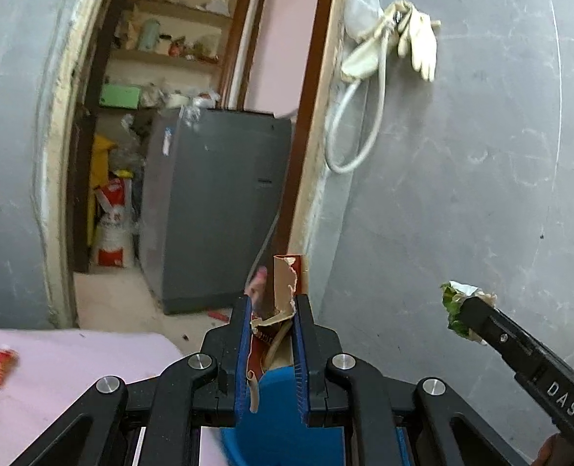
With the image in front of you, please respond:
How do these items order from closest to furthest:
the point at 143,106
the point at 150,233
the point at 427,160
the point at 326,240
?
the point at 427,160
the point at 326,240
the point at 150,233
the point at 143,106

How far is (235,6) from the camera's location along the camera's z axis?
1.616 metres

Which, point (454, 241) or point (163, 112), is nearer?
point (454, 241)

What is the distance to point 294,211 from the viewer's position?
931 millimetres

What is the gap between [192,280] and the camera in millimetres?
1169

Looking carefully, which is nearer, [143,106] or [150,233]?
[150,233]

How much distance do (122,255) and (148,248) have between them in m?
0.303

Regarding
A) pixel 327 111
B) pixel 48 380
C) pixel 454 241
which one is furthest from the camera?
pixel 327 111

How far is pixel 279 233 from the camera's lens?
100.2cm

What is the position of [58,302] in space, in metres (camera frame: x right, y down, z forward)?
(-0.576, 0.182, 0.585)

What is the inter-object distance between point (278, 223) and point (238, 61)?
132.8 cm

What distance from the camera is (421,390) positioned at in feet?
0.214

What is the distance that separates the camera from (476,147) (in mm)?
569

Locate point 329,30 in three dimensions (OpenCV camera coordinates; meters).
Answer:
(0.141, -0.628, 0.775)

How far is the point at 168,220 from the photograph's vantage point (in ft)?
3.389

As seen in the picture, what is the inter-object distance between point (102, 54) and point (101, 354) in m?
1.433

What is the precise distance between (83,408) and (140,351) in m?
0.278

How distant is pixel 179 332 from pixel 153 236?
419mm

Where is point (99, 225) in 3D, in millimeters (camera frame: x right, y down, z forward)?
(-988, -38, 1362)

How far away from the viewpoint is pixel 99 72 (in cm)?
107.2

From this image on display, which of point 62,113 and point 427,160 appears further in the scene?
point 427,160

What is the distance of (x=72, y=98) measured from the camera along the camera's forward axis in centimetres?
49.3

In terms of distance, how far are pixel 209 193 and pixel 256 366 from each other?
1040 mm
